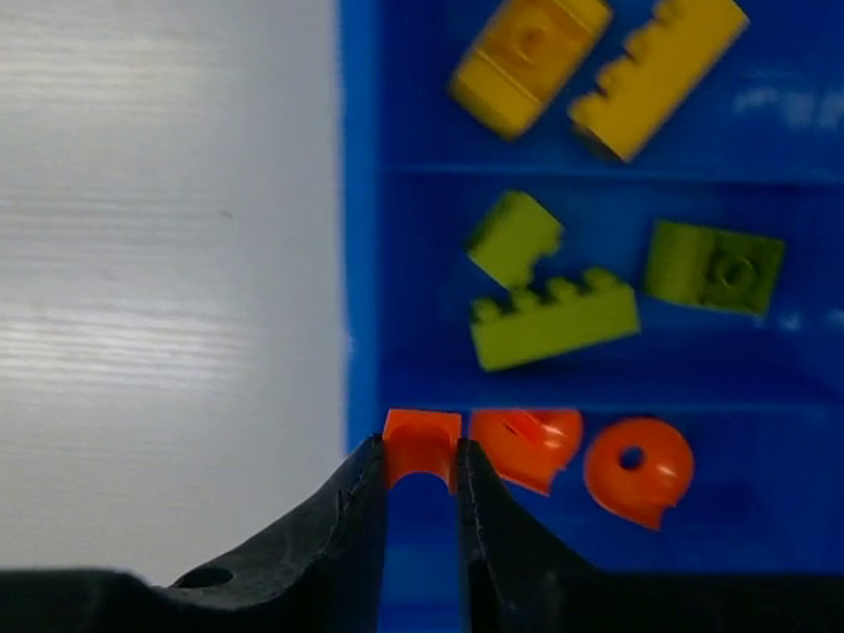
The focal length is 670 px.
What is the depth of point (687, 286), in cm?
26.7
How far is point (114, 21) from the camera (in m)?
0.250
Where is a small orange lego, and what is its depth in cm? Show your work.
Position in the image: (422, 439)
Edges: (386, 447), (456, 452)
Size in the image = sqrt((456 - 386)^2 + (452 - 447)^2) = 70 px
Physical size: about 1.4 cm
Depth = focal length * physical size / size in the image = 670 * 1.4 / 70 = 13.4 cm
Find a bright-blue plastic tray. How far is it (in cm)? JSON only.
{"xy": [824, 136], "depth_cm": 26.6}
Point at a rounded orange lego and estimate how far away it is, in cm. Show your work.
Position in the image: (640, 461)
Edges: (591, 444), (685, 491)
Size in the image = sqrt((685 - 591)^2 + (491 - 444)^2) = 105 px
Physical size: about 4.7 cm
Depth = focal length * physical size / size in the image = 670 * 4.7 / 105 = 30.0 cm
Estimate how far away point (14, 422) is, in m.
0.294
